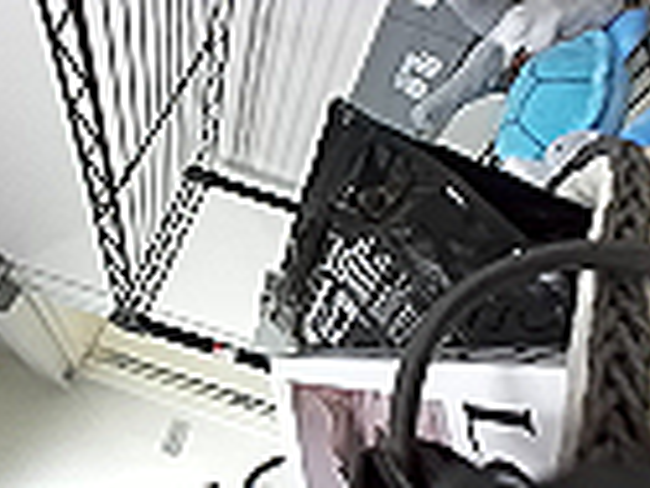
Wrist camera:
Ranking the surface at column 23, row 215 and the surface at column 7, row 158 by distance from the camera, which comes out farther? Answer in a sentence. The surface at column 23, row 215 is the more distant one.
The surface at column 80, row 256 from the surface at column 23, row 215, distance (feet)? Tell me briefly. Close to 0.6 ft.
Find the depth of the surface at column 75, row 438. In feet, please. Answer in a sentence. The camera is 7.8 ft from the surface at column 75, row 438.
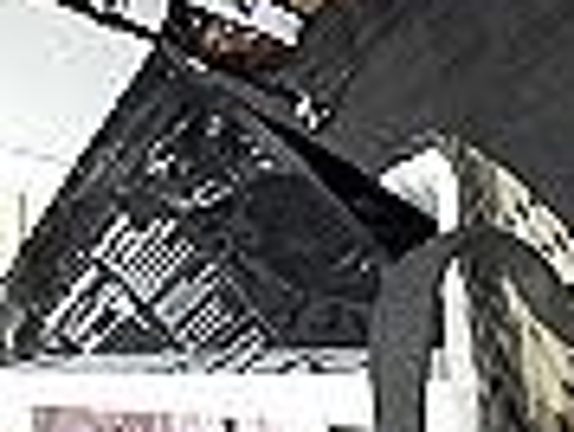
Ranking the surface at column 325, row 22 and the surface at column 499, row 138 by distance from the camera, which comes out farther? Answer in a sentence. The surface at column 325, row 22 is the more distant one.
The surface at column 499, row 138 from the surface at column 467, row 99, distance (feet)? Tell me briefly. Close to 0.4 ft.
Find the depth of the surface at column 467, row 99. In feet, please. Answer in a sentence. The camera is 3.6 ft from the surface at column 467, row 99.
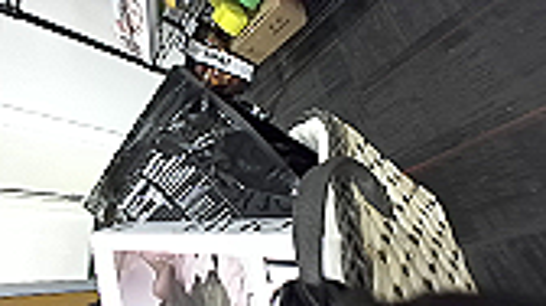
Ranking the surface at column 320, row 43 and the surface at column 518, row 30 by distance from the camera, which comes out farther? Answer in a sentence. The surface at column 320, row 43 is the more distant one.
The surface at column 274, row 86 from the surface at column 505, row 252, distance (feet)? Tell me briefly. Close to 3.7 ft.
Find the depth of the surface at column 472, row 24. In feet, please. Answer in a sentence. The camera is 2.6 ft from the surface at column 472, row 24.
